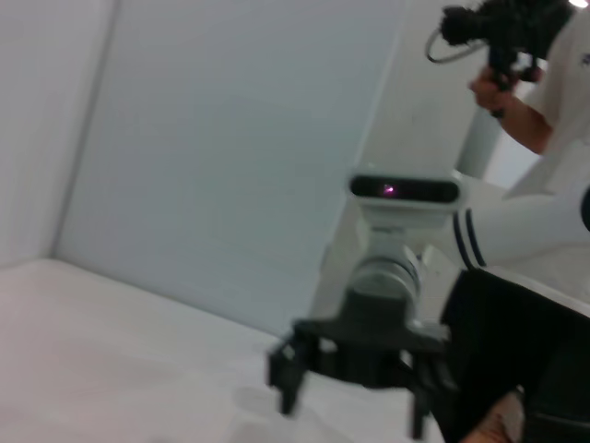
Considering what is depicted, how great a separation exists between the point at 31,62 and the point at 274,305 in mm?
450

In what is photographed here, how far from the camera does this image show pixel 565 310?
958 mm

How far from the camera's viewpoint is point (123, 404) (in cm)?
50.5

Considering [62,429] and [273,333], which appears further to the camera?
[273,333]

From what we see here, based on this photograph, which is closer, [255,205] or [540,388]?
[255,205]

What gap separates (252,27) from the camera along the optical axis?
77.2cm

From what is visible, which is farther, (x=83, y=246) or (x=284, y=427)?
(x=83, y=246)

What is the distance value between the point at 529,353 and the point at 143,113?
0.77 metres

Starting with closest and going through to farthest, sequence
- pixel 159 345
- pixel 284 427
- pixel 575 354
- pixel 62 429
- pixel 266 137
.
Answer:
1. pixel 62 429
2. pixel 284 427
3. pixel 159 345
4. pixel 266 137
5. pixel 575 354

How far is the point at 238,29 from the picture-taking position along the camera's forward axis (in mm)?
774

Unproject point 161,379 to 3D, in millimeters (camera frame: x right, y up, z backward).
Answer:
(-130, -159, -576)

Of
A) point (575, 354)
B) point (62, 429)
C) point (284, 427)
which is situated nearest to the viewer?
point (62, 429)

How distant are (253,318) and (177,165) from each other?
9.91 inches

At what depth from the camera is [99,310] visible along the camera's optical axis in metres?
0.71

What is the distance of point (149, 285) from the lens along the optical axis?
0.84 meters

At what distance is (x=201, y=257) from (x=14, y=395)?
15.40 inches

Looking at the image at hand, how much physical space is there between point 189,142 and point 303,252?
22.9cm

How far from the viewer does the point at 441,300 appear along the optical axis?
1.73m

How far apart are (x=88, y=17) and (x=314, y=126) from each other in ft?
1.08

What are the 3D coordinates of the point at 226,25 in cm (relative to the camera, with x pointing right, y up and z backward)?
(-8.6, 27.2, -77.3)

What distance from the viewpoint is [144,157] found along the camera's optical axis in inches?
32.01

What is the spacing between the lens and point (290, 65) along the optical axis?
0.78 meters

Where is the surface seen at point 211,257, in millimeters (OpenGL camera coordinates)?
(-115, -49, -832)
